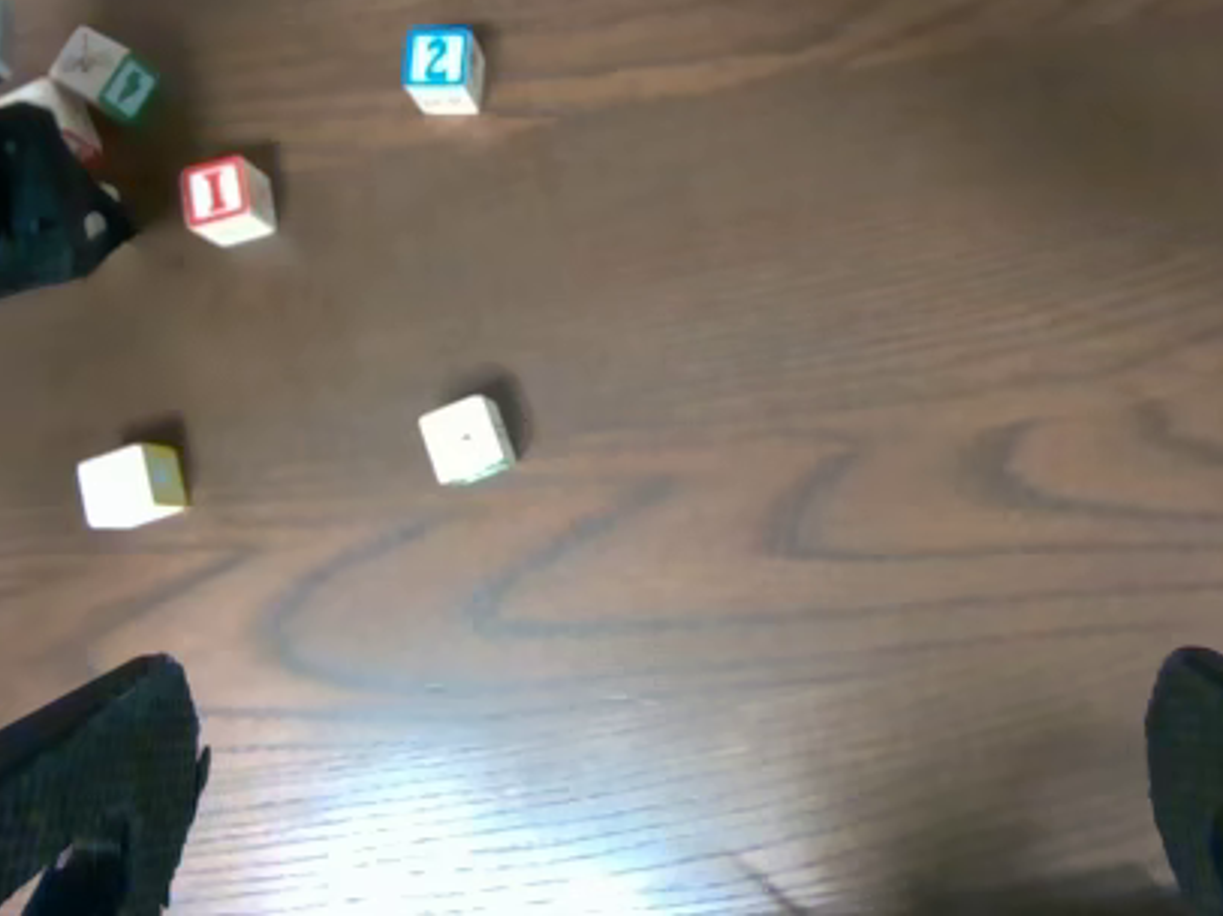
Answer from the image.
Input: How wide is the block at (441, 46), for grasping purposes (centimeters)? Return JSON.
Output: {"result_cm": 3.6}
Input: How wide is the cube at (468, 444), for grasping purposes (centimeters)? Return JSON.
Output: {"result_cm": 3.5}
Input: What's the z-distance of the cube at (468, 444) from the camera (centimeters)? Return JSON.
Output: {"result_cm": 42.3}
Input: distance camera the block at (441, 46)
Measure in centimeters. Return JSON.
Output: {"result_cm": 45.5}
